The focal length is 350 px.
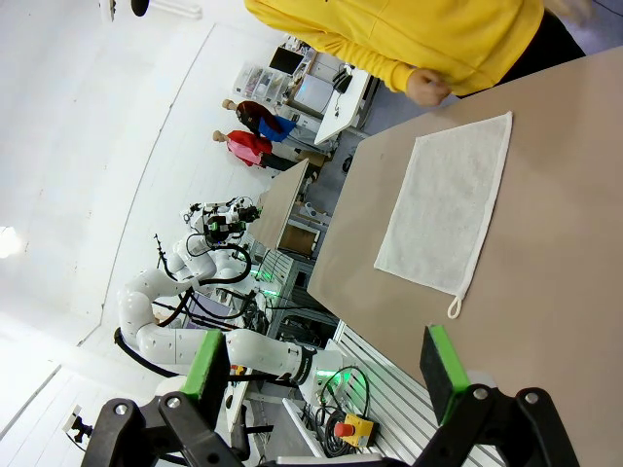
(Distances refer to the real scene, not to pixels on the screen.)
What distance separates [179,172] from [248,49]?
2.22m

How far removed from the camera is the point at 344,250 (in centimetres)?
108.1

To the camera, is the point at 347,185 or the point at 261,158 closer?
the point at 347,185

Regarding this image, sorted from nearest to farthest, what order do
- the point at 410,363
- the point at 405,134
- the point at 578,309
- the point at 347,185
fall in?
1. the point at 578,309
2. the point at 410,363
3. the point at 405,134
4. the point at 347,185

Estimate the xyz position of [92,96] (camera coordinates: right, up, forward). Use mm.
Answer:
(-3155, 2029, 4122)

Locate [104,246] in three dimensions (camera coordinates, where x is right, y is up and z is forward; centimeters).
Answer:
(-299.2, -11.9, 449.9)

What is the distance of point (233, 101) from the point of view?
5.01 meters

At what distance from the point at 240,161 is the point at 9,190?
11.934 ft

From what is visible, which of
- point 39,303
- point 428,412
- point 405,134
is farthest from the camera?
point 39,303

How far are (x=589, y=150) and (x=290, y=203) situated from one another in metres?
1.84

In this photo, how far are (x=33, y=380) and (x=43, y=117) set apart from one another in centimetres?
356.1

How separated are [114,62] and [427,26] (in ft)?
16.99

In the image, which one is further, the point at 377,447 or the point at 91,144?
the point at 91,144

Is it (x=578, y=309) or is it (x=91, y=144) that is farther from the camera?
(x=91, y=144)

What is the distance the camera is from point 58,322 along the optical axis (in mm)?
3928

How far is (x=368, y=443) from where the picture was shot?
0.82 metres

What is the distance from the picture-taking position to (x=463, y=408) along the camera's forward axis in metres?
0.09

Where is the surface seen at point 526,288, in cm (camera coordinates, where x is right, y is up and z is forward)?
(29.8, -7.0, 43.2)

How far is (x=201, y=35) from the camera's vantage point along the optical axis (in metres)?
4.63

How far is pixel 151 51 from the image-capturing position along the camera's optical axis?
436.4 cm

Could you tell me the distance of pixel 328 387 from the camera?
1034 millimetres

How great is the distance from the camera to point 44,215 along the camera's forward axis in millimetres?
4037

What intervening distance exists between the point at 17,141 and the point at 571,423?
5.88 metres
